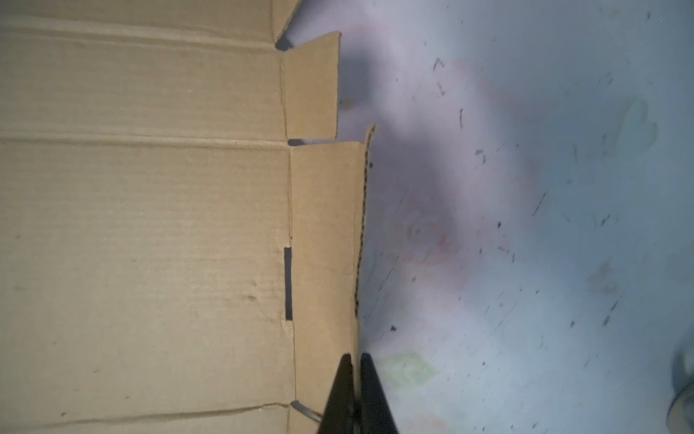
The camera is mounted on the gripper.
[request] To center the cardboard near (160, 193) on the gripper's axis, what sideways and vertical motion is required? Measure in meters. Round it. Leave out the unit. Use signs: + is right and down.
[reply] [-0.09, -0.05]
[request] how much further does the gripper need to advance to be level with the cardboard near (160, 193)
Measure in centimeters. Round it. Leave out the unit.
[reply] 5
